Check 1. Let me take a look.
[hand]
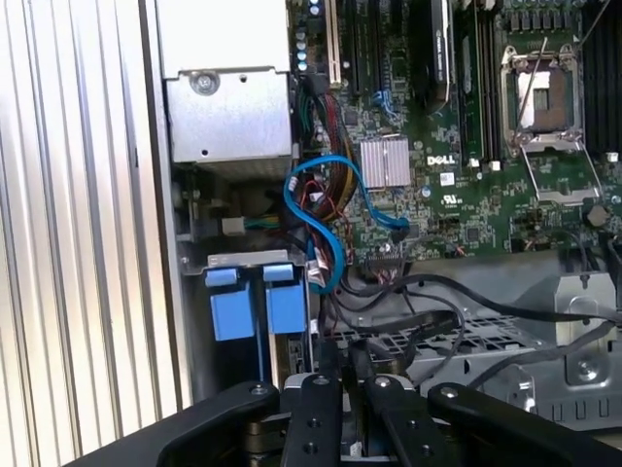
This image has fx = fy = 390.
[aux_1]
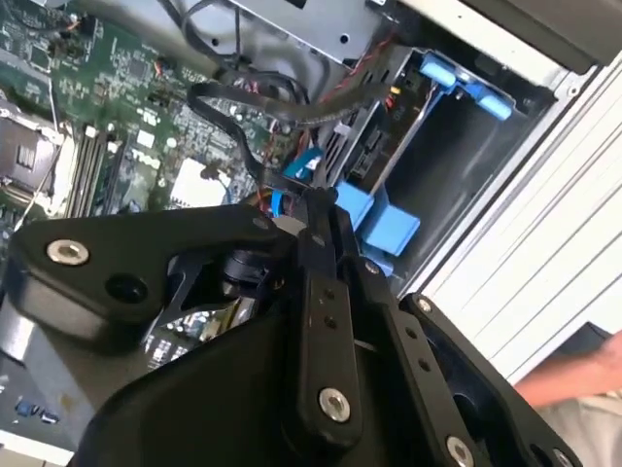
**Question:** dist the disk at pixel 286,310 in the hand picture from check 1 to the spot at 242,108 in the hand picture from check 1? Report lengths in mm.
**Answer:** 111

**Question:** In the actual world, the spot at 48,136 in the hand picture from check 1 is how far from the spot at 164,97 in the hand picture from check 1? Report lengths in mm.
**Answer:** 223

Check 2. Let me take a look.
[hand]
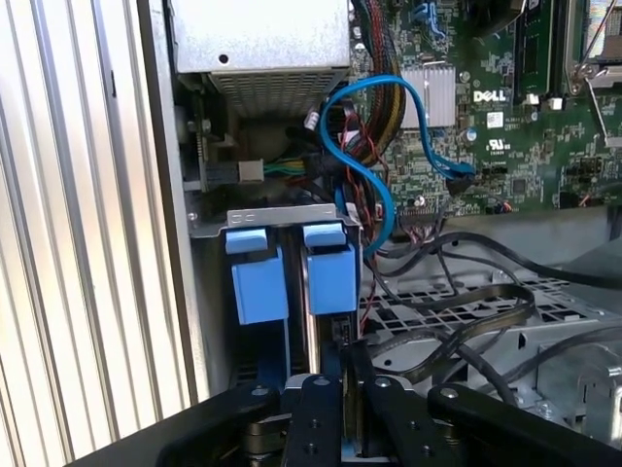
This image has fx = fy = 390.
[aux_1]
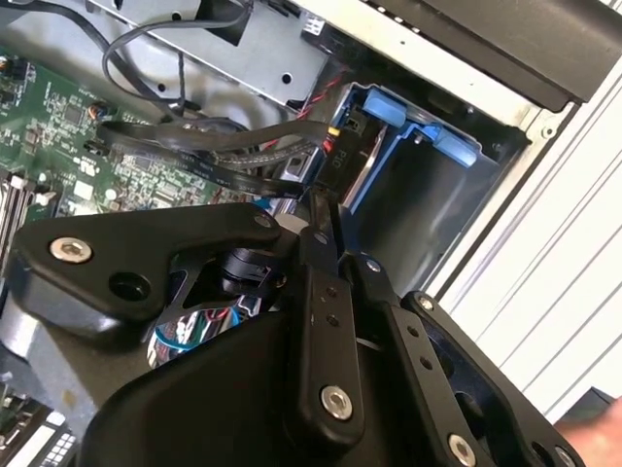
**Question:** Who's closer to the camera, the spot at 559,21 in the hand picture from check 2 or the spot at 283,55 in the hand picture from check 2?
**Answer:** spot at 283,55 in the hand picture from check 2

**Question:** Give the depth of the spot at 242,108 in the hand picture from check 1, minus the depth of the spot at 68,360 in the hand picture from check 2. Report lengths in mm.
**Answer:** -108

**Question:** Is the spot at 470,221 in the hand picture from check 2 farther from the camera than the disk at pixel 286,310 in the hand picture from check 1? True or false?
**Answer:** True.

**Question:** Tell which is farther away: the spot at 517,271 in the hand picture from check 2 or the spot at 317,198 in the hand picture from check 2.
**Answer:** spot at 517,271 in the hand picture from check 2

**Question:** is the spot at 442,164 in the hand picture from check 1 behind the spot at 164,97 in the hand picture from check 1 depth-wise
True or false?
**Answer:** True.

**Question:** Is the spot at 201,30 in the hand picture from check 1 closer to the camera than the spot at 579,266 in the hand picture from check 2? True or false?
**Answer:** True.

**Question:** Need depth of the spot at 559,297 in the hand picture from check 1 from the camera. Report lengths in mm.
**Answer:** 289

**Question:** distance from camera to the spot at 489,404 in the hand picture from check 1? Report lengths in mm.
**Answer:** 92

